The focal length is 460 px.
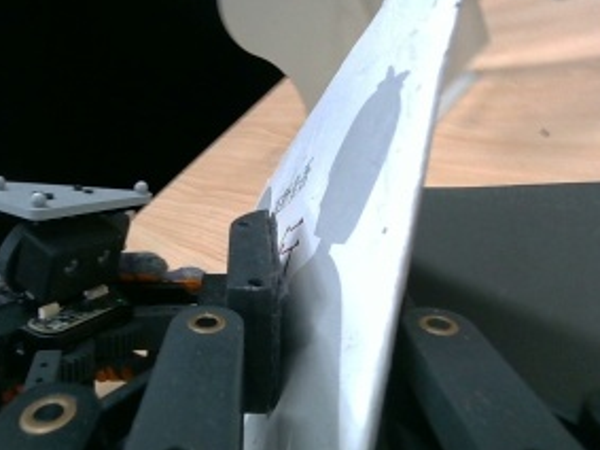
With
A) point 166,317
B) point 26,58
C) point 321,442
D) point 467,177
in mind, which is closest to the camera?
point 321,442

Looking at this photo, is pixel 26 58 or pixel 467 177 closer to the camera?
pixel 467 177

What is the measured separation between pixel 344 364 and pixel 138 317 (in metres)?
0.165

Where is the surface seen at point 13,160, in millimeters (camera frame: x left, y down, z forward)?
(510, -115, 771)

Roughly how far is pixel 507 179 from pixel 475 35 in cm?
13.2

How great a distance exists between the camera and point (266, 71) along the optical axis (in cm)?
94.7

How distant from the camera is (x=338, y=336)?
0.074m

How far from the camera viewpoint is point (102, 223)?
0.699 ft

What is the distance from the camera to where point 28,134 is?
77.1cm

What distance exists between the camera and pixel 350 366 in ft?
0.224

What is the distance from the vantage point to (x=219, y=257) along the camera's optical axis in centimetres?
37.7

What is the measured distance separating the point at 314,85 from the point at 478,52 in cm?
12.6

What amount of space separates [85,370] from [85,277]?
0.141ft

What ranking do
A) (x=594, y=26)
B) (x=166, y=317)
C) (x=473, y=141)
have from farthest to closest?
(x=594, y=26) → (x=473, y=141) → (x=166, y=317)

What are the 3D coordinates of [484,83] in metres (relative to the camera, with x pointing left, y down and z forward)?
(-0.139, -0.108, 0.365)

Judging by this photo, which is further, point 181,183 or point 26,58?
point 26,58

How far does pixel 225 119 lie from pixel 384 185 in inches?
35.35

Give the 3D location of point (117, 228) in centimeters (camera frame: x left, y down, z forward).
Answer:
(8.9, 0.2, 21.7)

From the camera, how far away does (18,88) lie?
746 mm

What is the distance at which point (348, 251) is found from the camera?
0.082 m

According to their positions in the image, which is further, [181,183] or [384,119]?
[181,183]

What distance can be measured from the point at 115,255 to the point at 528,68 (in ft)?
1.034

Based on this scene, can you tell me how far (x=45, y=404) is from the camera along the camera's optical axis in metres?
0.052
